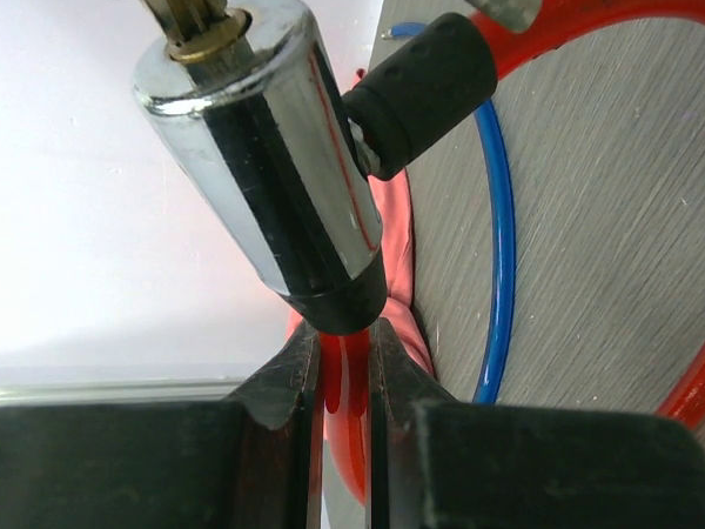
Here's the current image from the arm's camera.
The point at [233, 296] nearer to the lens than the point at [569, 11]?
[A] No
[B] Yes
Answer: [A]
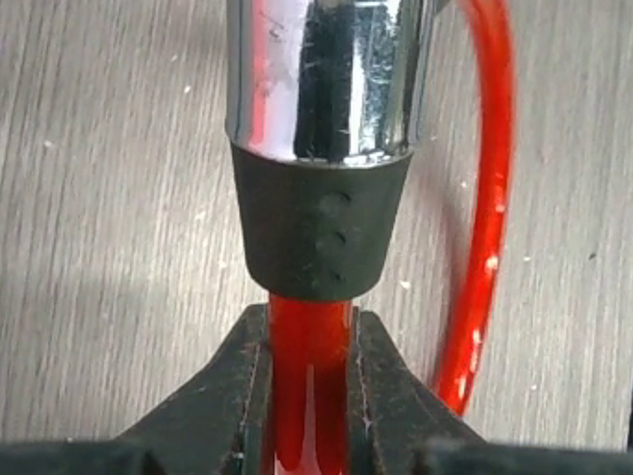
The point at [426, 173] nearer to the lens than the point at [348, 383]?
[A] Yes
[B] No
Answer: [B]
